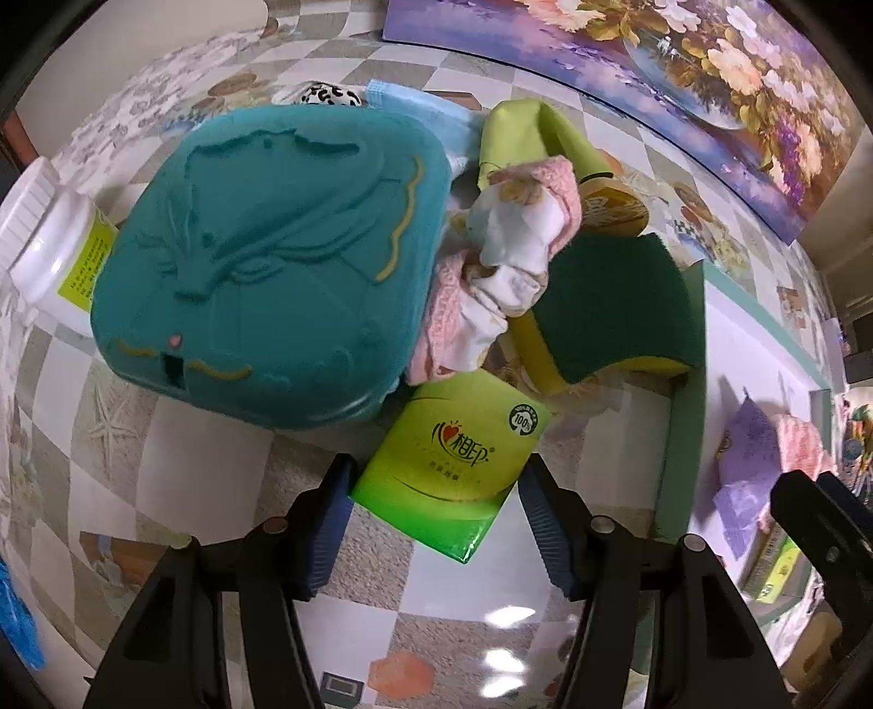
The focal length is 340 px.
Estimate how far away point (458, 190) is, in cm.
15.8
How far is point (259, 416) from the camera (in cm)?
5.2
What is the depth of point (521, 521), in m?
0.13
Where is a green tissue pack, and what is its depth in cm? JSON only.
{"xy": [441, 476], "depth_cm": 10.7}
